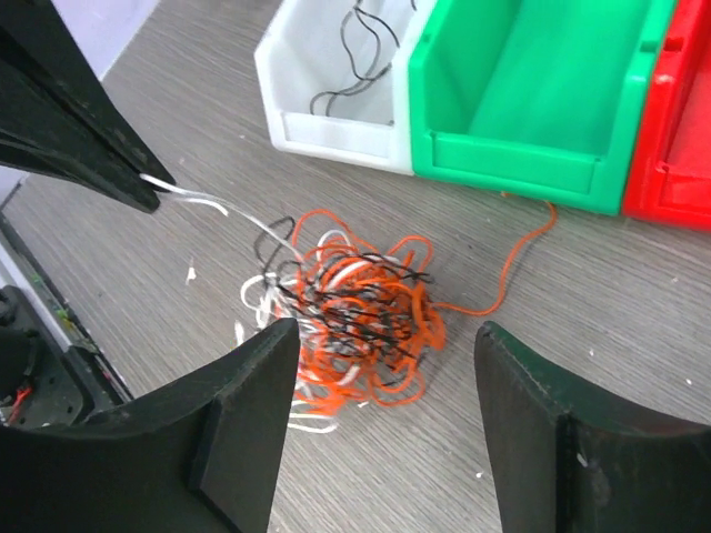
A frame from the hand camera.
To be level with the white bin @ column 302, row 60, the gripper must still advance twenty-five centimetres.
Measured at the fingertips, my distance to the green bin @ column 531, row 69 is twenty-five centimetres.
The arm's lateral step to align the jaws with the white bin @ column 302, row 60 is six centimetres to the left.
